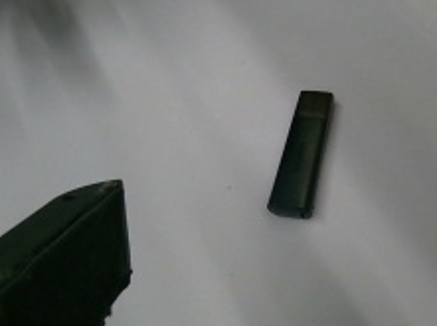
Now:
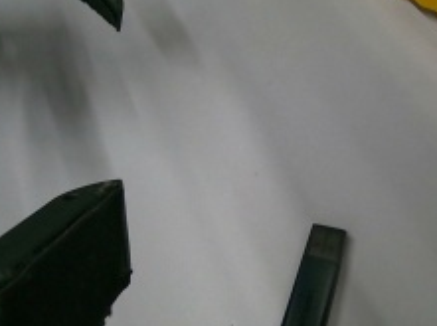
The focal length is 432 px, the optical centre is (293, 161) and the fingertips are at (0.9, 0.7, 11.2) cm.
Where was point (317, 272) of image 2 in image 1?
[307, 128]
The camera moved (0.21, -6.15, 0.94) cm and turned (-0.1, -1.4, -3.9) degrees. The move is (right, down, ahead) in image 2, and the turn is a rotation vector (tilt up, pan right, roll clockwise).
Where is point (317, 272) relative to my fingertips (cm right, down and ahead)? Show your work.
Match in image 1: (307, 128)
Lens distortion: small
Corrected for the turn = (307, 128) rotated by (0.1, 1.4, 3.9) degrees = (320, 129)
Shift in y = 129 − 272 = -143 px
Pixels from centre = 129 − 161 = -32 px
Depth = (focal length × move down − pixels from centre × move ahead) ÷ shift = (432 × (-6.15) − (-32) × 0.94) ÷ (-143) = (-2656.8 − (-30.08)) ÷ (-143) = -2626.72 ÷ (-143) = 18.4 cm
Right of the camera = (x − centre x) × depth ÷ focal length = (317 − 293) × 18.4 ÷ 432 = 1.0 cm
Down from the camera = (y − centre y) × depth ÷ focal length = (272 − 161) × 18.4 ÷ 432 = 4.7 cm
Offset = (right, down, depth) − fingertips = (1.0, 4.7, 18.4) − (0.9, 0.7, 11.2) = (0.1, 4.0, 7.2) cm
Is that point where the fingertips would close? no
